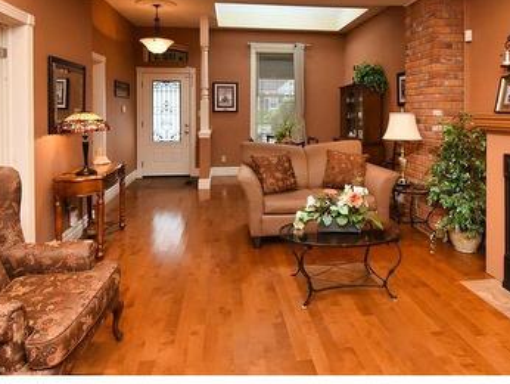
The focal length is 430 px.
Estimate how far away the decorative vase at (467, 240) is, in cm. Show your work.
Endpoints: (448, 236), (481, 242)
Physical span: about 31.3 cm
Span in the image = sqrt((481 - 448)^2 + (242 - 236)^2) = 34 px
Distance = focal length * physical span / span in the image = 430 * 31.3 / 34 = 395.9 cm
